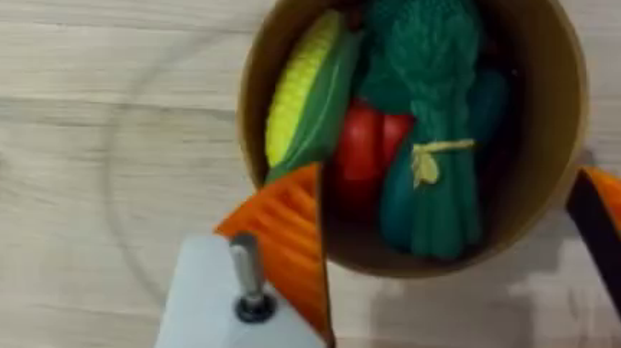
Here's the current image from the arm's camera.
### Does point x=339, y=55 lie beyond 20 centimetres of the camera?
yep

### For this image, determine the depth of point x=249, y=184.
32.8 centimetres

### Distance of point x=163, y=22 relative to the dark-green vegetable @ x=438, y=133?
20.3 centimetres

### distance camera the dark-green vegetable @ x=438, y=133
22.9 centimetres

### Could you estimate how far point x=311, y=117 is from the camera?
23.0 centimetres

